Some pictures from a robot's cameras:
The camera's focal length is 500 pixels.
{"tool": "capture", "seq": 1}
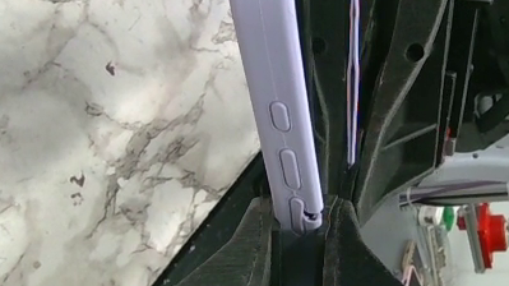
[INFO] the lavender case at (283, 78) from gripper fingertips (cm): 6.3
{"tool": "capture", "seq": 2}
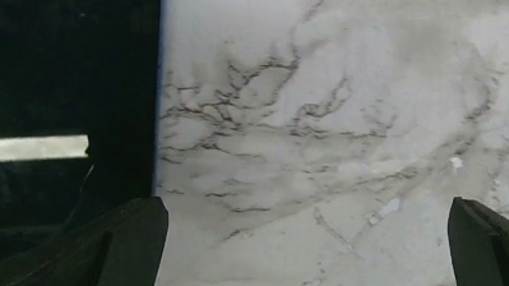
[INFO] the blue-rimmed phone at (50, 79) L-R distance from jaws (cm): left: 9.5
